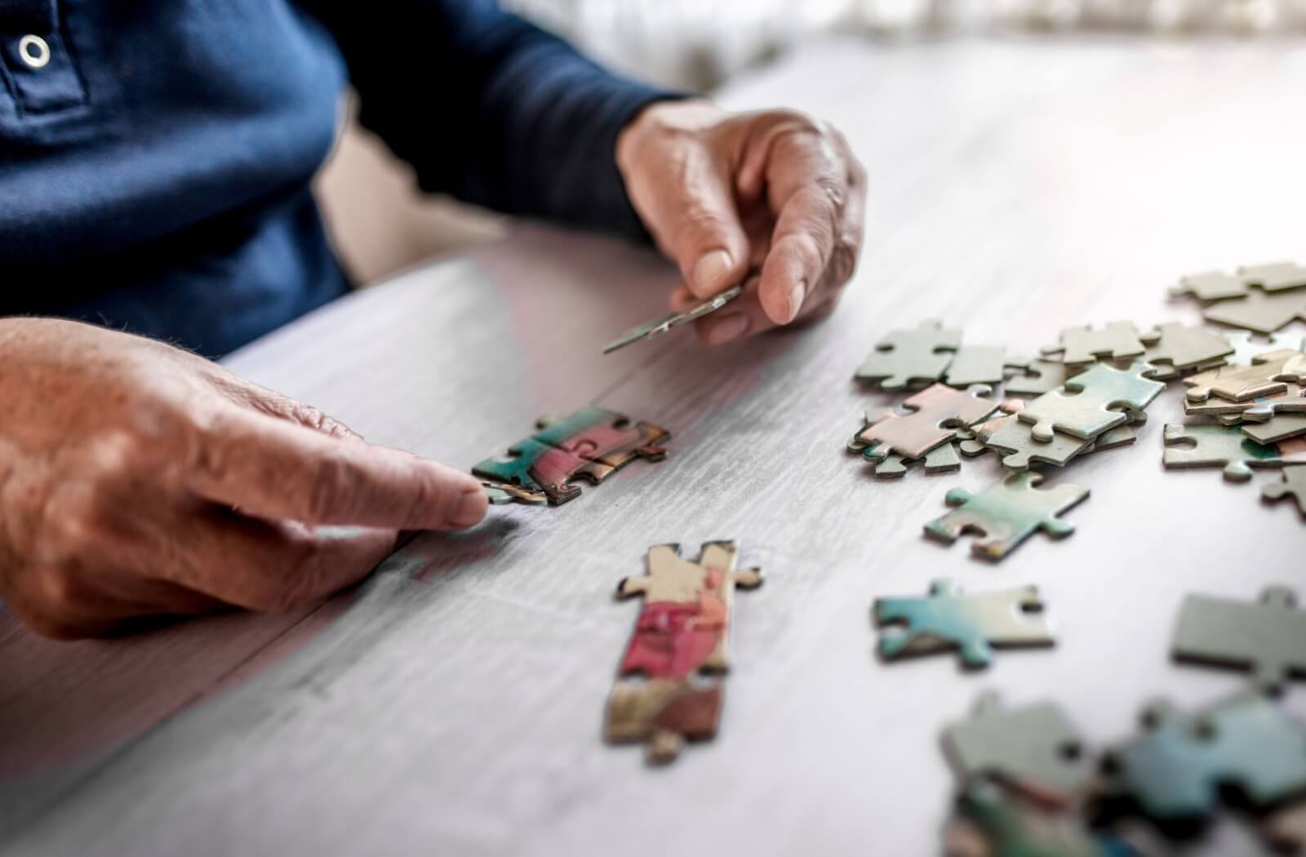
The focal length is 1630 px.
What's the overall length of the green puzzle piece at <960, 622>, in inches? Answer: The longest visible dimension of the green puzzle piece at <960, 622> is 1.5 inches.
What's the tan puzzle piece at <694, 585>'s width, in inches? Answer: A grasp on the tan puzzle piece at <694, 585> requires a jaw opening of about 0.9 inches.
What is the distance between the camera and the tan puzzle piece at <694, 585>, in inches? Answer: The range from the camera to the tan puzzle piece at <694, 585> is 15.4 inches.
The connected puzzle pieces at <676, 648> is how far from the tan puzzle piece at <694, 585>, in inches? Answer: Taking depth into account, the tan puzzle piece at <694, 585> and the connected puzzle pieces at <676, 648> are 0.9 inches apart.
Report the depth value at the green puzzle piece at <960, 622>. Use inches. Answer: The green puzzle piece at <960, 622> appears at a camera distance of 14.4 inches.
